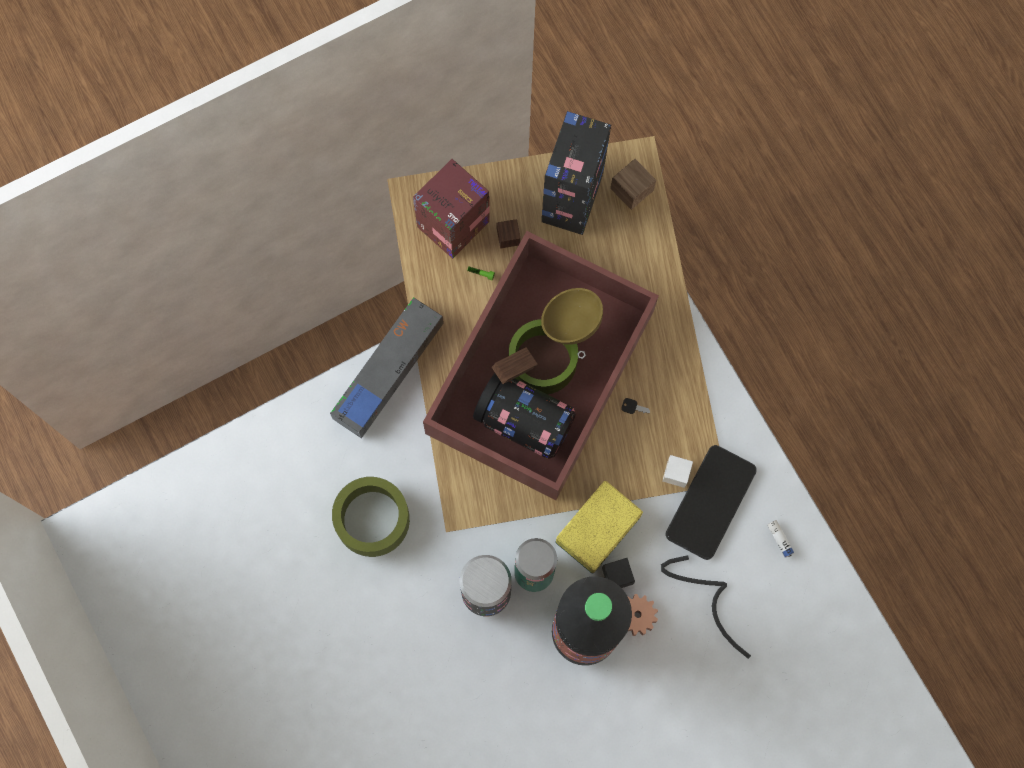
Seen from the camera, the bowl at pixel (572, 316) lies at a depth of 2.2 metres.
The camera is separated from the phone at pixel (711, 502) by 2.2 metres.
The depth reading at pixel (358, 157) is 2.5 metres.
